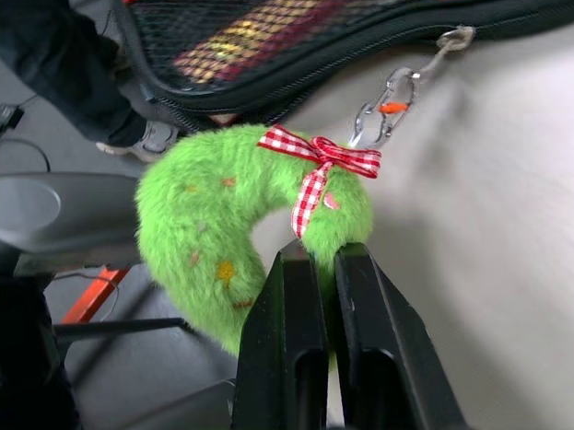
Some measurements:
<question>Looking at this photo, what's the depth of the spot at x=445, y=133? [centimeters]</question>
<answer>I'd estimate 14.0cm.</answer>
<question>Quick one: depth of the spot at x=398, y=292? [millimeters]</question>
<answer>I'd say 73mm.</answer>
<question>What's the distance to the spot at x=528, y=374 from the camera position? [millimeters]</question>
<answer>I'd estimate 110mm.</answer>
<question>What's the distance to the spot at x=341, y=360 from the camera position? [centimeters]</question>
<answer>6.9cm from the camera.</answer>
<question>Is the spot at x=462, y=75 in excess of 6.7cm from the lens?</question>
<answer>Yes.</answer>
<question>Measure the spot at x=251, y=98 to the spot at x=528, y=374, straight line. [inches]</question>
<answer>Roughly 5.5in in a straight line.</answer>
